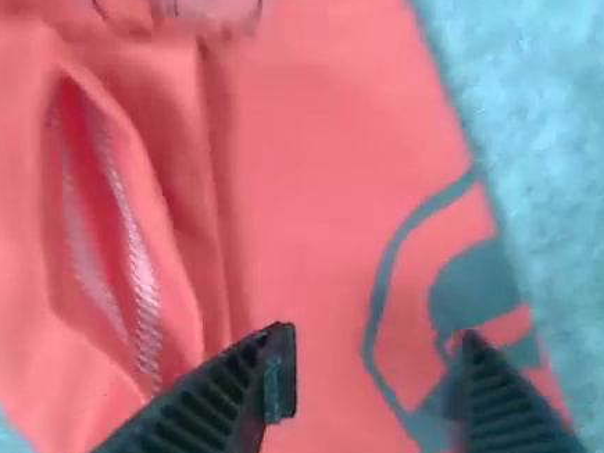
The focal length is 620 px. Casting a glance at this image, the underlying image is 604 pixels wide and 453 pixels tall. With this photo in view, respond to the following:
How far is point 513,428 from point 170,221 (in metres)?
0.100

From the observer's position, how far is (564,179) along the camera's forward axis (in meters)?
0.162

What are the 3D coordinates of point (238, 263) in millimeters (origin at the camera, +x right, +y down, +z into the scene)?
(-17, 10, 167)

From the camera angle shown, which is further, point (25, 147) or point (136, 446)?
point (25, 147)

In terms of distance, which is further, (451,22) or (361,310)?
(361,310)

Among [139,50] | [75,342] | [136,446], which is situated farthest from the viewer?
[75,342]

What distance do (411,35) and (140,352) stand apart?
0.348 ft

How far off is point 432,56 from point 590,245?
0.069m

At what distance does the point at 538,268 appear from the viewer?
170 millimetres

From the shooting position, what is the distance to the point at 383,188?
16.1cm

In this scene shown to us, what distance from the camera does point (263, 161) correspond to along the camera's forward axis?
0.159 meters

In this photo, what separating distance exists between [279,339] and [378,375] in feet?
0.199

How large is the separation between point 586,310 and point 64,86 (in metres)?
0.150

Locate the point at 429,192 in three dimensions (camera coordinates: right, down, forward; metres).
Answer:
(0.033, -0.009, 0.162)

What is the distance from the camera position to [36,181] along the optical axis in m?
0.156

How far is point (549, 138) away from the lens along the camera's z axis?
15.9cm

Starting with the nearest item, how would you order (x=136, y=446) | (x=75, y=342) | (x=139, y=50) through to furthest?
(x=136, y=446), (x=139, y=50), (x=75, y=342)

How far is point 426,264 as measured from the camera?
16.8 centimetres

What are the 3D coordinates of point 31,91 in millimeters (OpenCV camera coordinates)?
(-62, -31, 150)

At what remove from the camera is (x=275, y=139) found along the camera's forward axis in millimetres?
157

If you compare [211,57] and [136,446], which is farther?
[211,57]

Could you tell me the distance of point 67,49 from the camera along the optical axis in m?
0.148
